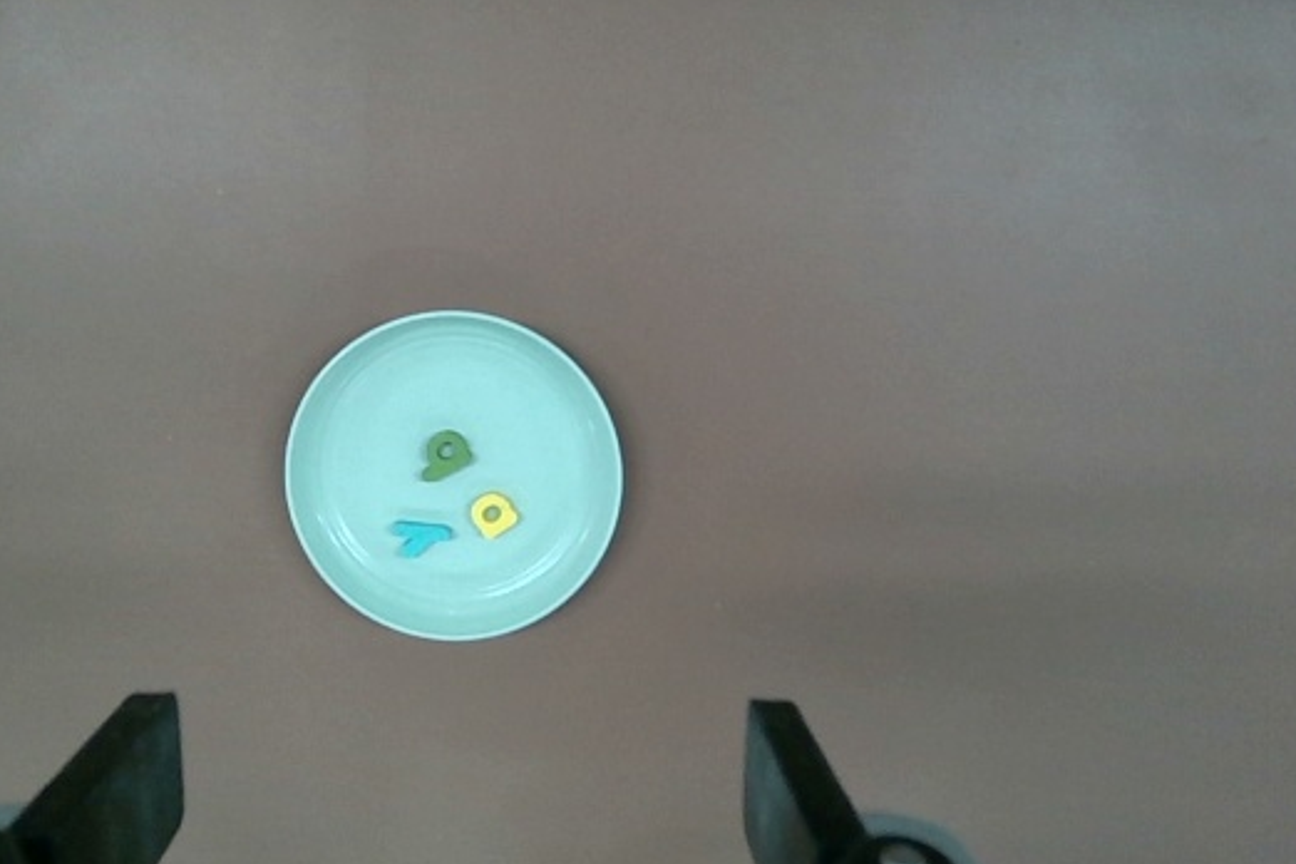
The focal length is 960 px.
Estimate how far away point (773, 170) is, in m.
0.563
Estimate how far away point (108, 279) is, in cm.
58.0
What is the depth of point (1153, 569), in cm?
58.7
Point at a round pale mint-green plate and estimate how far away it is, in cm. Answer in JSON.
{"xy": [482, 378], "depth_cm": 57.5}
